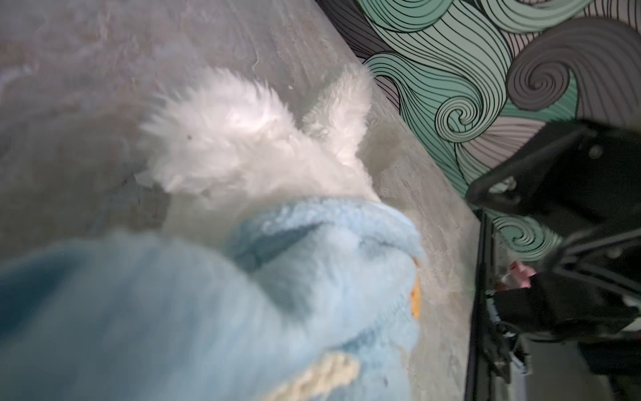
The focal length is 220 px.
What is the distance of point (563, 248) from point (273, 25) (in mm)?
482

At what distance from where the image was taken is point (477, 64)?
517 mm

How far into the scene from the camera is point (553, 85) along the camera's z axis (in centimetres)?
46.7

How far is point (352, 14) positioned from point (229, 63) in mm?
487

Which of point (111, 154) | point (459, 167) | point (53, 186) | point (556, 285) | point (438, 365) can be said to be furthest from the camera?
point (459, 167)

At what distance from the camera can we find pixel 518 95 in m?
0.500

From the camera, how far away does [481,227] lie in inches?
22.30

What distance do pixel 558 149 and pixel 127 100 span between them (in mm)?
332

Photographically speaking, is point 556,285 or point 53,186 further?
point 556,285

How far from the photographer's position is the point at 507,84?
50.3cm

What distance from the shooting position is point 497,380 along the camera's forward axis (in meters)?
0.327

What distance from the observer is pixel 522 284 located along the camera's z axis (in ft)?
1.590

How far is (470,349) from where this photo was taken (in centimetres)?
33.2

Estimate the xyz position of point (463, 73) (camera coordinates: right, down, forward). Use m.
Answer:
(0.354, -0.297, 0.537)

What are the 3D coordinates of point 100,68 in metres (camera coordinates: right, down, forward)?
(-0.192, -0.116, 0.201)

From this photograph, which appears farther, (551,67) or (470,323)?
(551,67)

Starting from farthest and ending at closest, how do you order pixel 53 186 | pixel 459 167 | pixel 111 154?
pixel 459 167, pixel 111 154, pixel 53 186

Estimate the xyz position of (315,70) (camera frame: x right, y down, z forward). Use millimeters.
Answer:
(1, -239, 424)

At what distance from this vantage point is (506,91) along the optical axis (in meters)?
0.509

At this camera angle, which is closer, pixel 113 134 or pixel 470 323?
pixel 113 134

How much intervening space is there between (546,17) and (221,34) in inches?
23.73

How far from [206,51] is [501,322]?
577 millimetres

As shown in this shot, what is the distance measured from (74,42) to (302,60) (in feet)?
1.008
